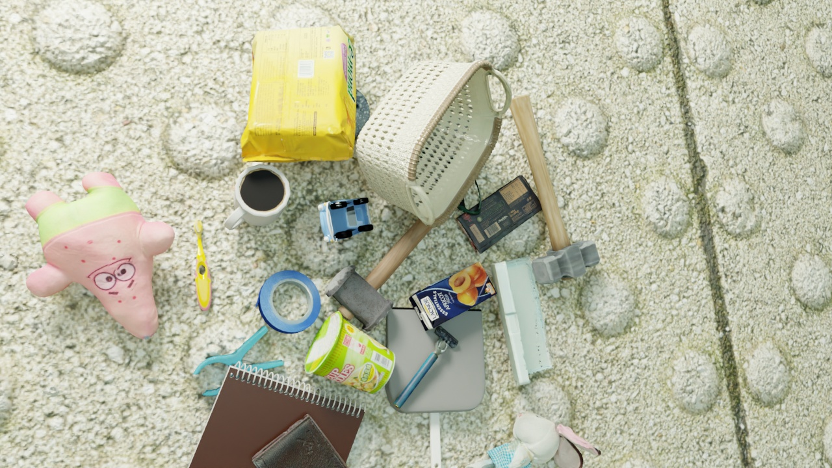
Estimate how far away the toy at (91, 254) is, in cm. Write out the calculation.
Opposite edges: (111, 175), (113, 318)
True size across the view ≈ 19.1 cm
Size in the image = √((113 - 111)² + (318 - 175)²) = 143 px
Focal length ≈ 600 px
Depth = focal length · true size / size in the image = 600 · 19.1 / 143 = 80.1 cm
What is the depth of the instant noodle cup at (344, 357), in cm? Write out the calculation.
Opposite edges: (314, 337), (387, 381)
True size across the view ≈ 12.6 cm
Size in the image = √((387 - 314)² + (381 - 337)²) = 85 px
Depth = focal length · true size / size in the image = 600 · 12.6 / 85 = 88.9 cm
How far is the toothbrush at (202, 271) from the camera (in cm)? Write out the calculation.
Opposite edges: (200, 220), (204, 310)
True size across the view ≈ 13.1 cm
Size in the image = √((204 - 200)² + (310 - 220)²) = 90 px
Depth = focal length · true size / size in the image = 600 · 13.1 / 90 = 87.3 cm
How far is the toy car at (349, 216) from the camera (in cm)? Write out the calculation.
Opposite edges: (320, 222), (368, 214)
True size across the view ≈ 7.3 cm
Size in the image = √((368 - 320)² + (222 - 214)²) = 49 px
Depth = focal length · true size / size in the image = 600 · 7.3 / 49 = 89.4 cm
